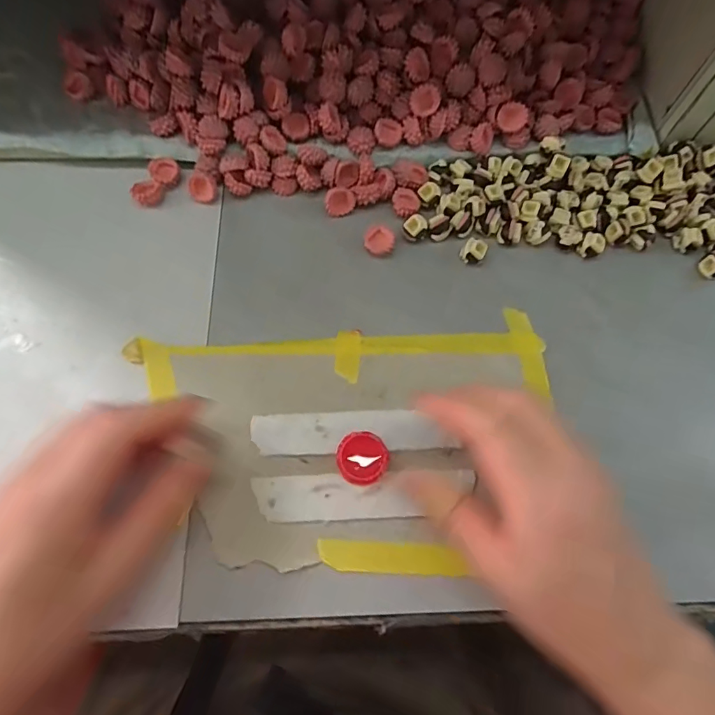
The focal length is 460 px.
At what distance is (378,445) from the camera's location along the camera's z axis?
0.846 feet

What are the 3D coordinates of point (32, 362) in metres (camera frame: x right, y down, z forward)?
(-0.194, 0.003, 0.277)

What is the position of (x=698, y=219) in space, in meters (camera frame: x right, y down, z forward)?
(0.236, -0.096, 0.322)

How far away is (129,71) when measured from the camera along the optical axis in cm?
32.6

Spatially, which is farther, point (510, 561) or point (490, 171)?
point (490, 171)

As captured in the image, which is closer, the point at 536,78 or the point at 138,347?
the point at 138,347

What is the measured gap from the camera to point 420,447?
264 millimetres

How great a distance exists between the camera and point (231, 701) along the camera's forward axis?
0.33m

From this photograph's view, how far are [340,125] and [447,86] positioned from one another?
0.08m

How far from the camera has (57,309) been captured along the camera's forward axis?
29.6 cm

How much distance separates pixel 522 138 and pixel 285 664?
43.5 centimetres

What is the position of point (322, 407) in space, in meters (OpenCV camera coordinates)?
(-0.020, 0.029, 0.272)

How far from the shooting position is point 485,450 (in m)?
0.20

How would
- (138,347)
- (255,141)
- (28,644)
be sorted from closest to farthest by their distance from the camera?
1. (28,644)
2. (138,347)
3. (255,141)

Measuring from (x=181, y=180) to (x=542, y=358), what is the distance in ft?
0.90

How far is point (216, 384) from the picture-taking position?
0.27 m

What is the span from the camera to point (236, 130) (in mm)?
317

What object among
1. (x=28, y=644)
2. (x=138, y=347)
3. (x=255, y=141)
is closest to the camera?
(x=28, y=644)

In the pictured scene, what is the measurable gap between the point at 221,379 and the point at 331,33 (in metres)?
0.24

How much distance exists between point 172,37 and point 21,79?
127mm

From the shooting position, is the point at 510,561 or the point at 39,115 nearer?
the point at 510,561

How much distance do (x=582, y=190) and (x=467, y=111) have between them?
0.324 feet

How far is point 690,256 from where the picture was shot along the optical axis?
0.32 m
